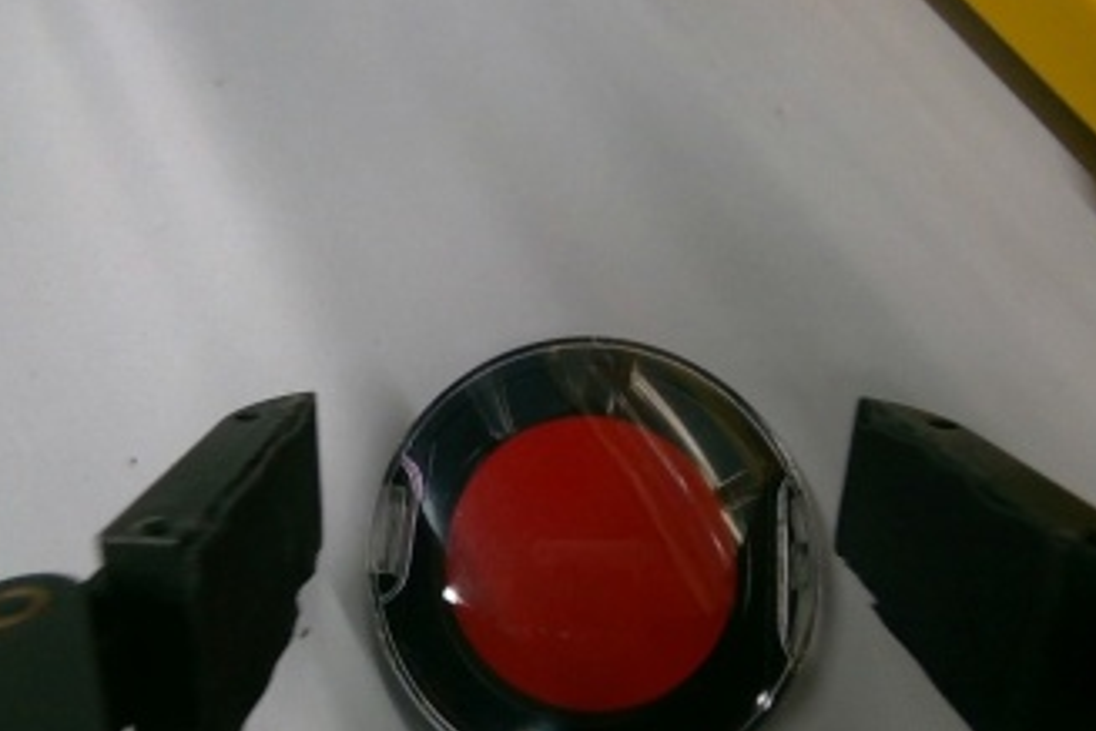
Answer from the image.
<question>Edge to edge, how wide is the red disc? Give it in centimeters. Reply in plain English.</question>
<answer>To fit around the red disc, the fingers should spread 4.0 cm.</answer>
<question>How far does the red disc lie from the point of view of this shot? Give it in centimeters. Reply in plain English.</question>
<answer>The photo places the red disc at a depth of 10.3 cm.</answer>
